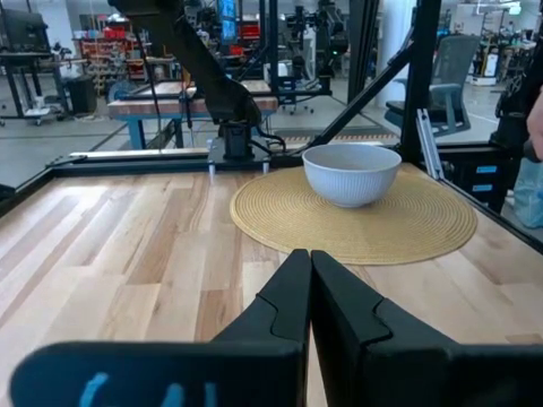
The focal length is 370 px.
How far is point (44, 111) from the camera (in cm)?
422.0
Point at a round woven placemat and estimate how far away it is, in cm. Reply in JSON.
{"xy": [415, 225], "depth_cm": 52.1}
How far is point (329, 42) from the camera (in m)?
1.58
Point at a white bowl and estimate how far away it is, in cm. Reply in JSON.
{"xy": [342, 179], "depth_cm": 52.3}
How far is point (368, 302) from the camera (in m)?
0.07
